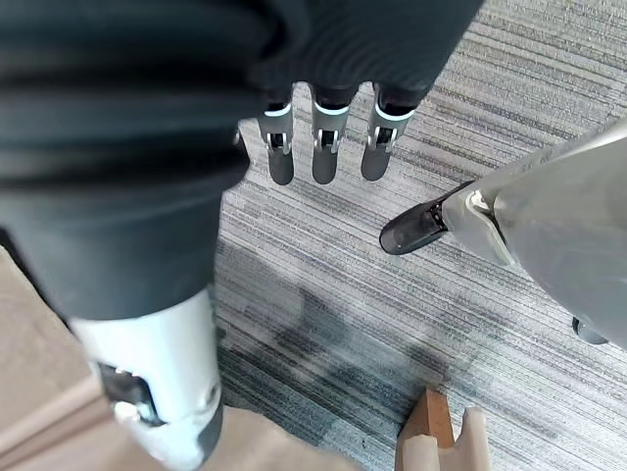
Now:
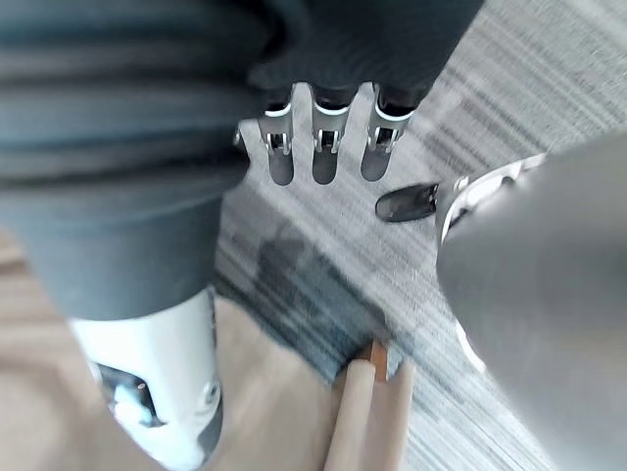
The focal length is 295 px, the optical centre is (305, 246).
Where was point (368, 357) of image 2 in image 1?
[425, 416]
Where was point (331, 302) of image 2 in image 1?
[365, 355]
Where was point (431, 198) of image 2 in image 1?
[437, 218]
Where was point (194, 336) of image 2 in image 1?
on the gripper
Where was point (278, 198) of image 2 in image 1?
[278, 260]
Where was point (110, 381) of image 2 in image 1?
on the gripper
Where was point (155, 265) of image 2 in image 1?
on the gripper
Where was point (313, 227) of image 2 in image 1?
[321, 280]
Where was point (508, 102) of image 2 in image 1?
[487, 93]
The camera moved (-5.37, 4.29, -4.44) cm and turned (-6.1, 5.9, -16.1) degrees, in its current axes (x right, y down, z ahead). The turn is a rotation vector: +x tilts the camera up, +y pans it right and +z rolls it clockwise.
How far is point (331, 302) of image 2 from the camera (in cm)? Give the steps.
In image 1: (365, 355)
Lens distortion: small
Without the rotation = (365, 355) rotated by (6.1, -5.9, 16.1) degrees = (306, 327)
Disparity in x = 306 - 331 = -25 px
Pixels from centre = 306 - 305 = 1 px
Depth = (focal length * move right - pixels from centre * move ahead) / disparity = (295 * (-5.37) - 1 * (-4.44)) / (-25) = (-1584.15 - (-4.44)) / (-25) = -1579.71 / (-25) = 63.2 cm
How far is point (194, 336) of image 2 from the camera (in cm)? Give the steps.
In image 1: it moves with the camera, so can't triangulate
Depth by eye ≈ 8.2 cm
